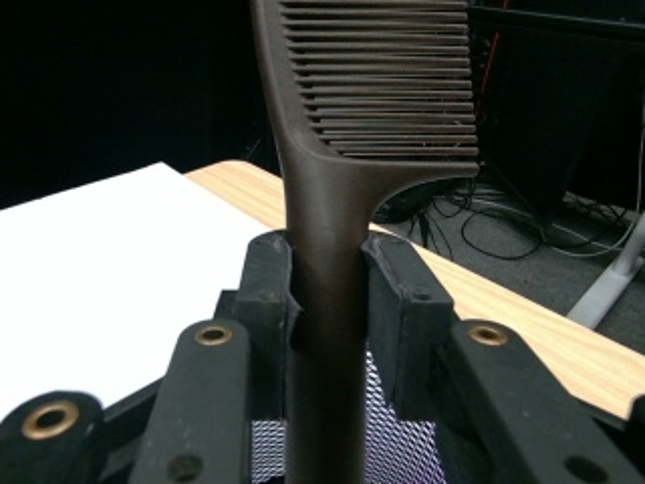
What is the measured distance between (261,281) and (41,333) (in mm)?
225

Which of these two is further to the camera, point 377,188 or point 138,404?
point 377,188

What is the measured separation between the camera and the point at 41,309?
0.258 meters

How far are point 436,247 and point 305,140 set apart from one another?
147.3 centimetres

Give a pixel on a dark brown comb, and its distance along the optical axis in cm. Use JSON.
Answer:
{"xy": [337, 172], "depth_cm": 10.0}

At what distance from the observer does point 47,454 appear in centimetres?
5.0

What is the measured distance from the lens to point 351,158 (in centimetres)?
10.5

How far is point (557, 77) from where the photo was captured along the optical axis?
4.605 feet

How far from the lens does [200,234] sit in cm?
33.9

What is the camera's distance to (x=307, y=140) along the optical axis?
3.99 inches

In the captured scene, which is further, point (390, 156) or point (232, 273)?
point (232, 273)

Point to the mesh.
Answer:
[398, 444]

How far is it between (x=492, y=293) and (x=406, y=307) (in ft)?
0.918

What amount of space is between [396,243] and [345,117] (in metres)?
0.033

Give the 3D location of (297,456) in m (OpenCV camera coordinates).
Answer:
(-0.006, 0.053, 0.109)

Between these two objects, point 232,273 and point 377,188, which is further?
point 232,273

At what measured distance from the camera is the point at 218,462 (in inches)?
1.84

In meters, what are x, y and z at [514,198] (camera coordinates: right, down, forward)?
(0.759, -0.172, 1.795)

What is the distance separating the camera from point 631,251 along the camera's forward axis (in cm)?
132.6
